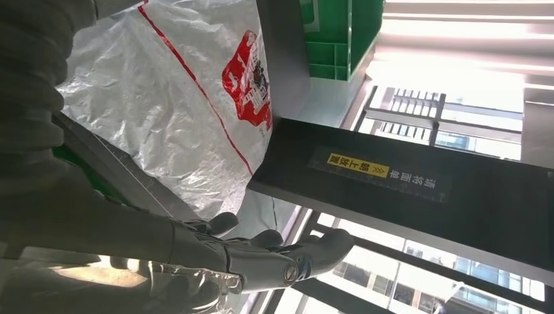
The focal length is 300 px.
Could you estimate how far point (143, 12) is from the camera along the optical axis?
21.6 centimetres

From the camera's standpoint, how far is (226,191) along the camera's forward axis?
354 millimetres

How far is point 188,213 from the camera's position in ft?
1.24

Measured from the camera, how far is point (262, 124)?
1.268 ft

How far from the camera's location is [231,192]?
14.24 inches
